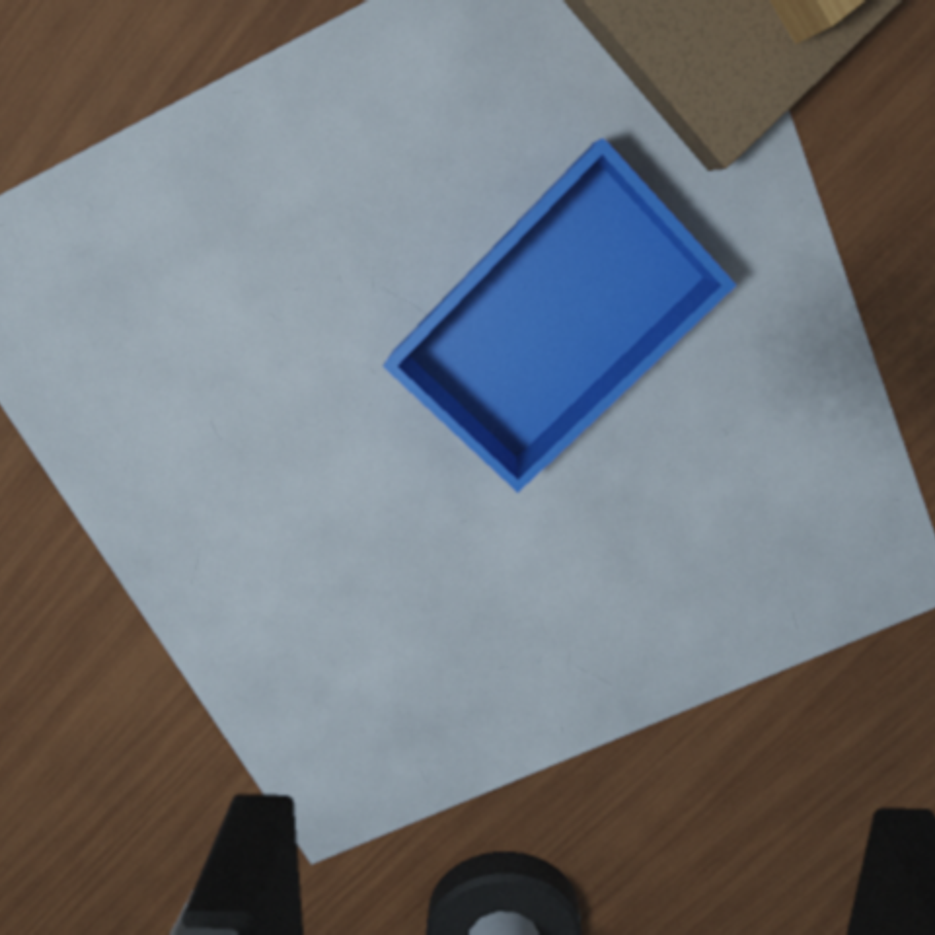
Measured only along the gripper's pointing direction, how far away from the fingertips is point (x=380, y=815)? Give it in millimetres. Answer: about 317 millimetres
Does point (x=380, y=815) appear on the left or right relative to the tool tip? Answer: left
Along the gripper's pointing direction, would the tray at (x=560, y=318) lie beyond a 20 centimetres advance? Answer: yep
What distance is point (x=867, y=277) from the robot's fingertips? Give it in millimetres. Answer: about 373 millimetres
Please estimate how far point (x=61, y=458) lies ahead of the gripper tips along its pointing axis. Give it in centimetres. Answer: about 32.6 centimetres
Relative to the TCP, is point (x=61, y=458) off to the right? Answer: nope
